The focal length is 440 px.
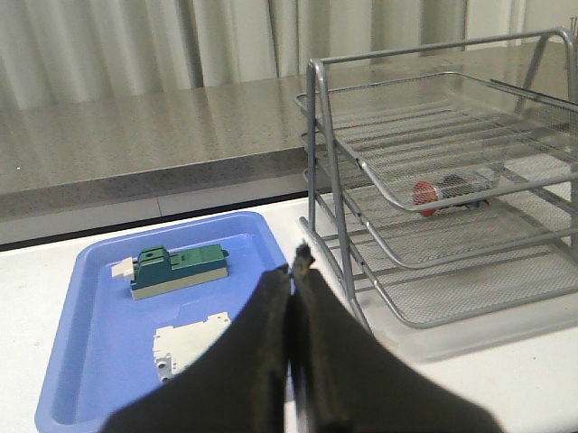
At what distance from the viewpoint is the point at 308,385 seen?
79 millimetres

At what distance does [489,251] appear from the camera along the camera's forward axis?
16.53 inches

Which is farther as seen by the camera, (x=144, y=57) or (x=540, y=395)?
(x=144, y=57)

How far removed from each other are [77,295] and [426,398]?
0.550 meters

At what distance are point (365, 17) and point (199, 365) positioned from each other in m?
1.338

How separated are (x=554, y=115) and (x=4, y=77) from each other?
125.1 centimetres

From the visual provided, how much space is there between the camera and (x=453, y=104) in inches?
26.26

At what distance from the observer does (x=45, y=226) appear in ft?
2.311

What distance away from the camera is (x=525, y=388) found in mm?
394

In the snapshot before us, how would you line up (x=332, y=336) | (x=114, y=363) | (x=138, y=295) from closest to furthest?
(x=332, y=336) < (x=114, y=363) < (x=138, y=295)

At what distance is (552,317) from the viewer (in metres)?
0.467

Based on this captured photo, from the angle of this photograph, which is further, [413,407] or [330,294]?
[330,294]

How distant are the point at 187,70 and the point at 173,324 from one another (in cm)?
88.8

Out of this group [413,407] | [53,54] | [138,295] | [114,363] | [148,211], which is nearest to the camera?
[413,407]

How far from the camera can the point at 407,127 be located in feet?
1.956

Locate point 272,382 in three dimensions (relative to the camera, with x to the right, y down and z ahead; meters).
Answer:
(-0.003, 0.030, 0.072)

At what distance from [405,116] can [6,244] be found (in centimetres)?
64.6

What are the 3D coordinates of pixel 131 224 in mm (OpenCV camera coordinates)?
(-263, 46, 738)

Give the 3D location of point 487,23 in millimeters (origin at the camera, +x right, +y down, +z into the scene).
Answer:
(594, -522, 1343)

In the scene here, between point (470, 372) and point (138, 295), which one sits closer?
point (470, 372)

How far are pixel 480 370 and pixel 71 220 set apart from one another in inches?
24.16

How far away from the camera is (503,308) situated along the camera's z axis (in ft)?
1.414

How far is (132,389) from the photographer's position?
1.413ft
